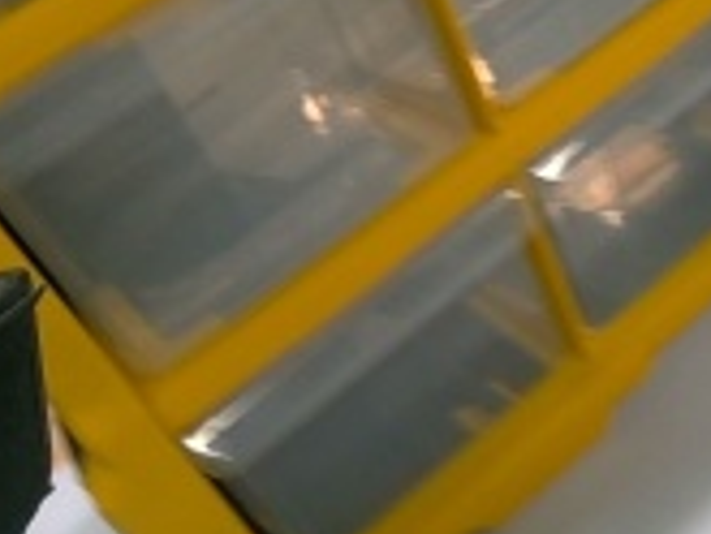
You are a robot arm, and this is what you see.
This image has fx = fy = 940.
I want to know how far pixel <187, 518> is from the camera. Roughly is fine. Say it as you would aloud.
two hundred forty-two millimetres
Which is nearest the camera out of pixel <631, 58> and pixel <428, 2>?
pixel <428, 2>
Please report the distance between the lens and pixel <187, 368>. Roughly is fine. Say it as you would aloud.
two hundred thirty-six millimetres
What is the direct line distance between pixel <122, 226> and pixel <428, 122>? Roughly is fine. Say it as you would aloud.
eighty-seven millimetres
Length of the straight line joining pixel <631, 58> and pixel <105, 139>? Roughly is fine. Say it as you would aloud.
one hundred fifty-five millimetres
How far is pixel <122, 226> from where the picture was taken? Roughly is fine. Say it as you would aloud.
two hundred fifteen millimetres
